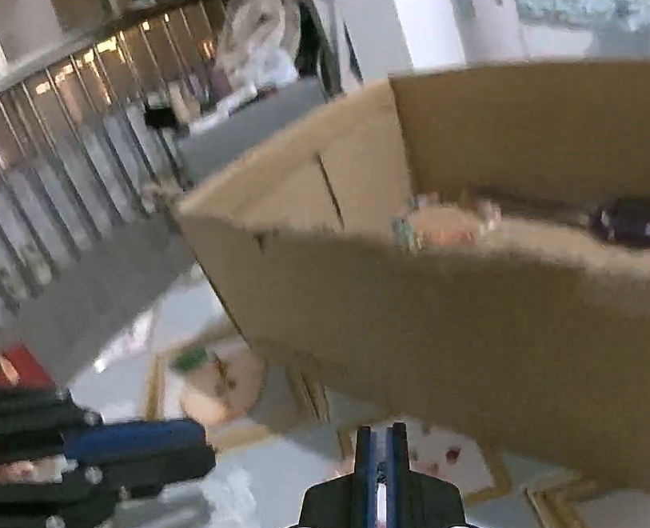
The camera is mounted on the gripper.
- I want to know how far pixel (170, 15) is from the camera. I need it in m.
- 2.472 meters.
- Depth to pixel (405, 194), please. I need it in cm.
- 40.7 centimeters.
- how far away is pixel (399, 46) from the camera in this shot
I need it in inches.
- 73.2 inches.
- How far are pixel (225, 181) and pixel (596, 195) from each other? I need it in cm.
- 24.9 centimeters.
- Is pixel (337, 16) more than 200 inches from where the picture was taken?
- Nope.
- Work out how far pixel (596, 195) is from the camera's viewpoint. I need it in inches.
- 12.1 inches.
